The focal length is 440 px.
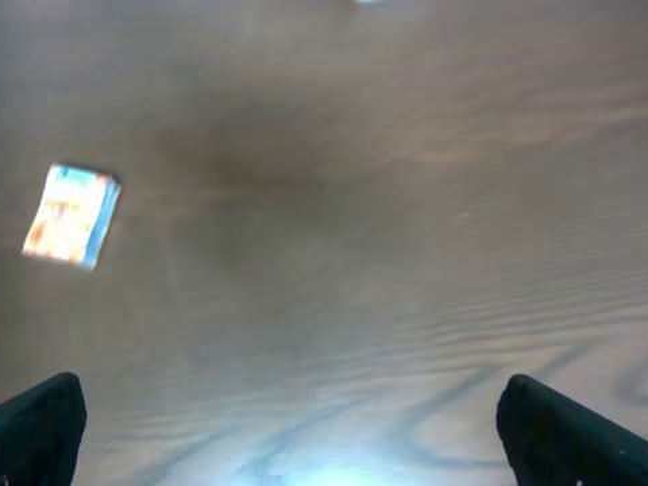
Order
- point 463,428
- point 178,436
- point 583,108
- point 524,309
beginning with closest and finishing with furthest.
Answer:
point 178,436, point 463,428, point 524,309, point 583,108

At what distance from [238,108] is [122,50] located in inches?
5.13

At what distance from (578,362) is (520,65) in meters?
0.28

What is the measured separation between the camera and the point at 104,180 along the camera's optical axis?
0.35 meters

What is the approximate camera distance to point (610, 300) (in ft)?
1.30

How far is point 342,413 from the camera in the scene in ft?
1.15

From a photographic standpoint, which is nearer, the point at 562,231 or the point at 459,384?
the point at 459,384

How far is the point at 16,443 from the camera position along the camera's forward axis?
7.2 centimetres

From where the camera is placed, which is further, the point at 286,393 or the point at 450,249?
the point at 450,249

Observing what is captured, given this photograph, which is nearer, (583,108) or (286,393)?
(286,393)

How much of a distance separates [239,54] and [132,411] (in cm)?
33.4

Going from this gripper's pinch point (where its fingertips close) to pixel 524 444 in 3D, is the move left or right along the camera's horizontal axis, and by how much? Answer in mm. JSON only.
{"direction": "right", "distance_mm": 49}

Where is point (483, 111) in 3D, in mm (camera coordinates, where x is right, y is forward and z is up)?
(150, 427, 124)

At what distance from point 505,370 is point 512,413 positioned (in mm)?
307

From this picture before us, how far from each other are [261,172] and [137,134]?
120mm

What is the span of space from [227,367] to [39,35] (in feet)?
1.21

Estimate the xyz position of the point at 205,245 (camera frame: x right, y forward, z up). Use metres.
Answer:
(-0.102, 0.371, -0.002)

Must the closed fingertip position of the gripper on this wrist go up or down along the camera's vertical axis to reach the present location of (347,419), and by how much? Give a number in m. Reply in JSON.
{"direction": "down", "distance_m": 0.106}

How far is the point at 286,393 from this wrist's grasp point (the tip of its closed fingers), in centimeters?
27.0

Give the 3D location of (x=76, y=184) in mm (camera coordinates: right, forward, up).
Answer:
(-207, 348, 49)

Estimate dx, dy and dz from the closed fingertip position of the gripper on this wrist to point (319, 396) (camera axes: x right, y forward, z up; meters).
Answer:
(0.004, 0.257, -0.089)

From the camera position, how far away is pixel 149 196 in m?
0.38

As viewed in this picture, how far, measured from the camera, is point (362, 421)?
0.35 meters

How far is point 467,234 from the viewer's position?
1.302 ft

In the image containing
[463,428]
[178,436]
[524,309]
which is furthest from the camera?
[524,309]

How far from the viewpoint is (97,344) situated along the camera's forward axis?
1.124 feet

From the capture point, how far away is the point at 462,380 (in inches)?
14.45
